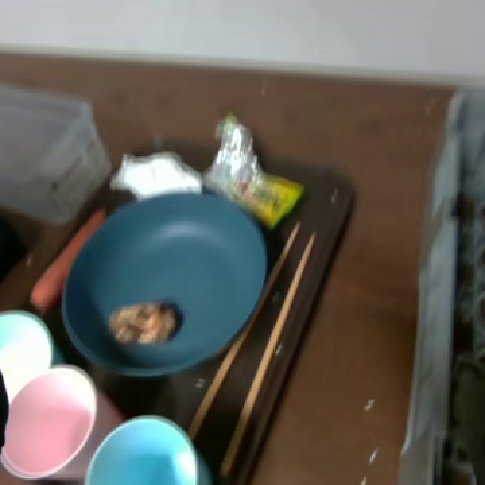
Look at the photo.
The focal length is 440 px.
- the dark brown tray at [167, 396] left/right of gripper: left
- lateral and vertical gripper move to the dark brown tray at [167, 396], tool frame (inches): left 2.4 and down 8.8
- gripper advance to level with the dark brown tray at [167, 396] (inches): 9.0
